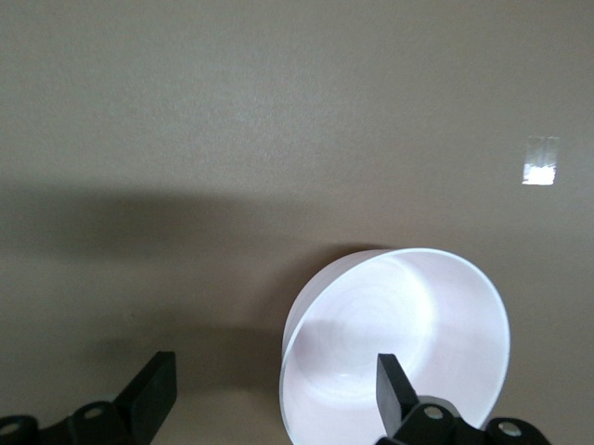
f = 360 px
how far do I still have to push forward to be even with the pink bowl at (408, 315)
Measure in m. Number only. 0.046
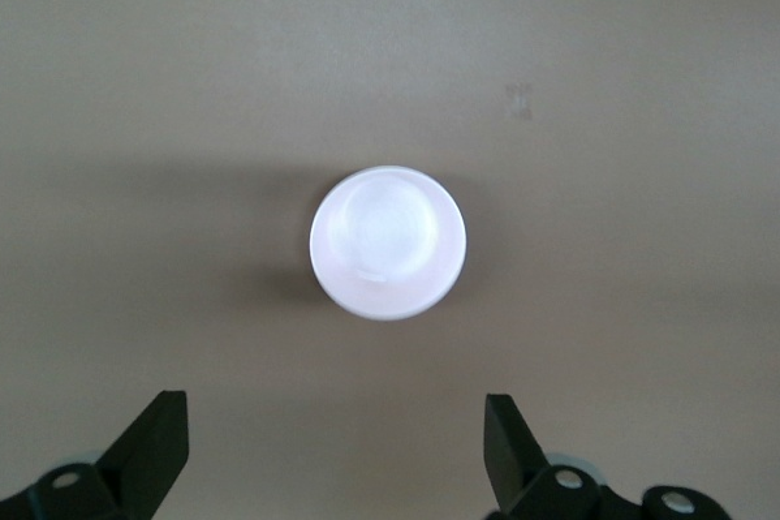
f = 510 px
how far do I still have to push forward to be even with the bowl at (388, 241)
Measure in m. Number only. 0.266
